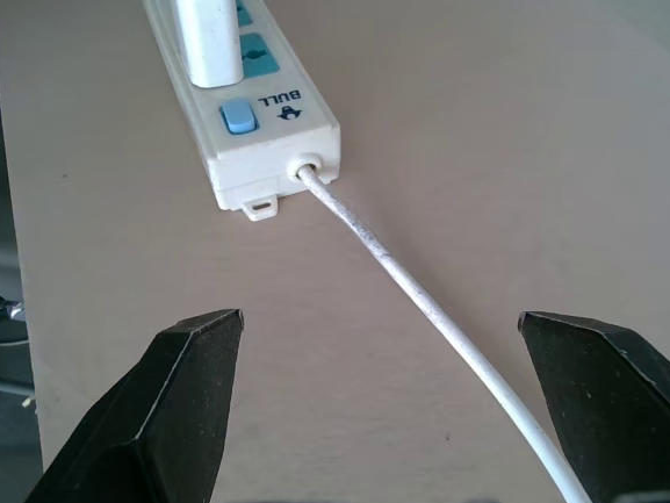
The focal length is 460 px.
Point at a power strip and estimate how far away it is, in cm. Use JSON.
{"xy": [266, 124], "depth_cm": 20.3}
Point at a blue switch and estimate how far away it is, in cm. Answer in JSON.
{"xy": [238, 115], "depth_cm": 19.9}
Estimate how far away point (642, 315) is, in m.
0.220
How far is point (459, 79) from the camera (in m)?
0.301
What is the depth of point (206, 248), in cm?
21.7
